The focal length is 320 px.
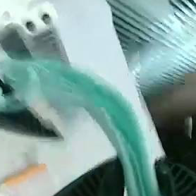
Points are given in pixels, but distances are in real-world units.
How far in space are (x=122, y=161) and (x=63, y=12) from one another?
1.308ft

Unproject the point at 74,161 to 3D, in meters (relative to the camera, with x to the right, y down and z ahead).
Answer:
(-0.030, 0.080, 0.405)

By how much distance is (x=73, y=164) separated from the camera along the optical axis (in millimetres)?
403

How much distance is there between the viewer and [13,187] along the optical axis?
34.7 centimetres

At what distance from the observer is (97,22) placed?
533mm

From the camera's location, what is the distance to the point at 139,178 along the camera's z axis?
12.1 cm

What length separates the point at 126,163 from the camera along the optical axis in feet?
0.410

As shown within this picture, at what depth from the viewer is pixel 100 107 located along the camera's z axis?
0.132m

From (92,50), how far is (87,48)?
0.036ft

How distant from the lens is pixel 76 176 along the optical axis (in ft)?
1.312

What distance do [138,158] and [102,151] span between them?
0.319 metres

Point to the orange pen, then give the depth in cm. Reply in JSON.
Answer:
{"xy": [23, 176], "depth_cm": 35.8}

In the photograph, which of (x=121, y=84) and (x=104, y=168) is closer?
(x=104, y=168)

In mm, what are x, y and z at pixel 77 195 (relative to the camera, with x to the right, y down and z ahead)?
(-7, 33, 109)

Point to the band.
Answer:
(115, 126)

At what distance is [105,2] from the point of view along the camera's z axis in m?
0.569

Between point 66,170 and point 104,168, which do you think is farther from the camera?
point 66,170

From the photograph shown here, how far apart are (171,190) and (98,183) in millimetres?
26
